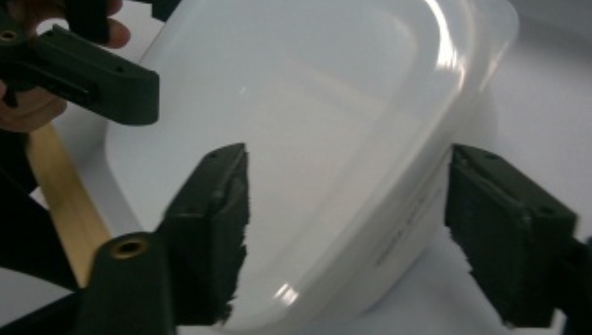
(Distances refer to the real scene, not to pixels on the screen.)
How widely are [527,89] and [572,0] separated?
1.78 inches

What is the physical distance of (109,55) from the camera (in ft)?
0.422

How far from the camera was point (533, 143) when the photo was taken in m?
0.144

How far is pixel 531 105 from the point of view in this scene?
149 millimetres

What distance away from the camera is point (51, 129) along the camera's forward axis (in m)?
0.351

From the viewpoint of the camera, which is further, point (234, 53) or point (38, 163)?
point (38, 163)

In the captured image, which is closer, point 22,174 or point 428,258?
point 428,258

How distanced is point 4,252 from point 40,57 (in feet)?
1.214

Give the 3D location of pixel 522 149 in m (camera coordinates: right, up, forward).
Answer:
(0.086, 0.007, 0.145)

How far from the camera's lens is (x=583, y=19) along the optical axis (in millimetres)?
151

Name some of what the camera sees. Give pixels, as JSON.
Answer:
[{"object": "container", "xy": [321, 98]}]

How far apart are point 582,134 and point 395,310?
0.093 m

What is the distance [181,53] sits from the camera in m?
0.172

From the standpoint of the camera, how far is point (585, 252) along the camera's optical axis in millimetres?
64

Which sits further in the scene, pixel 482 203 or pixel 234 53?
pixel 234 53

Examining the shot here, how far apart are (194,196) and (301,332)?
109 mm

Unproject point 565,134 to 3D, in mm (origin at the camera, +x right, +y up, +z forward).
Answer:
(100, 12, 139)

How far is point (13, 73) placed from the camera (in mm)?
131
